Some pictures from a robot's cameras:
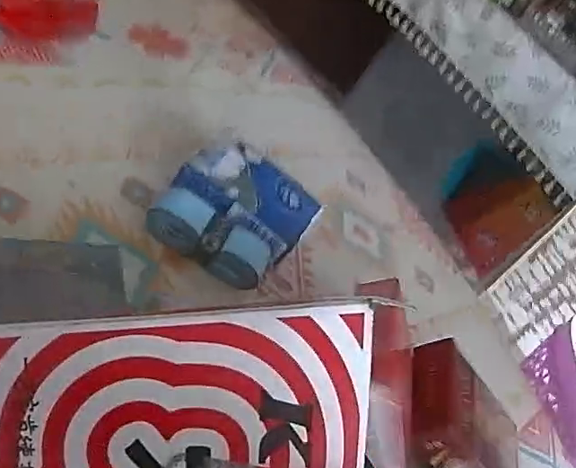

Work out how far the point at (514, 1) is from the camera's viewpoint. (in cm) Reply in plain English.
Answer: Somewhere near 111.6 cm.
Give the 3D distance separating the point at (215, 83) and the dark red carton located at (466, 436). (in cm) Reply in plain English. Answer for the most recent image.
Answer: approx 30.7 cm
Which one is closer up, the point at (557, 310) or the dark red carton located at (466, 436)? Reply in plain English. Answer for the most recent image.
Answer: The dark red carton located at (466, 436), by the look of it.
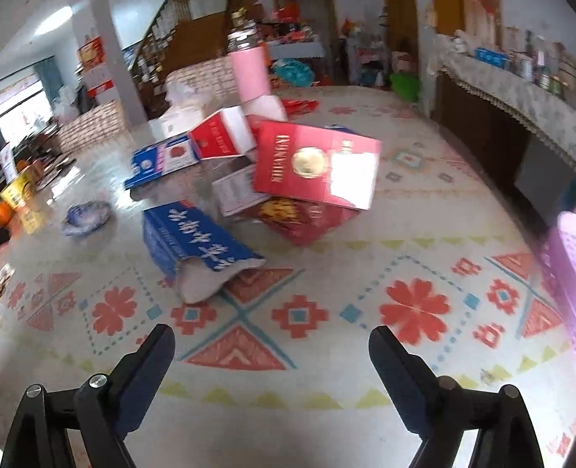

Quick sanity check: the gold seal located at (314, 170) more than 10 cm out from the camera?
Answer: Yes
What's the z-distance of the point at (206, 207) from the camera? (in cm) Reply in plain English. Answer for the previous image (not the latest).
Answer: Looks like 28.1 cm.
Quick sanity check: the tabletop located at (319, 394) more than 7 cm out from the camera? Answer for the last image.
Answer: Yes
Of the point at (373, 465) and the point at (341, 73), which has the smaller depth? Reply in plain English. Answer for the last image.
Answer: The point at (373, 465), I think.
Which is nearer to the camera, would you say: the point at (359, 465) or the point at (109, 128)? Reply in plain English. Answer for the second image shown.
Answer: Pretty sure it's the point at (359, 465).
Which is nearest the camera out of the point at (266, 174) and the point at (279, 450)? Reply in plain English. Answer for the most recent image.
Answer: The point at (279, 450) is the nearer one.
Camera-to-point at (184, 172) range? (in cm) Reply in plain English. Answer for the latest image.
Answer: The point at (184, 172) sits about 34.8 cm away.
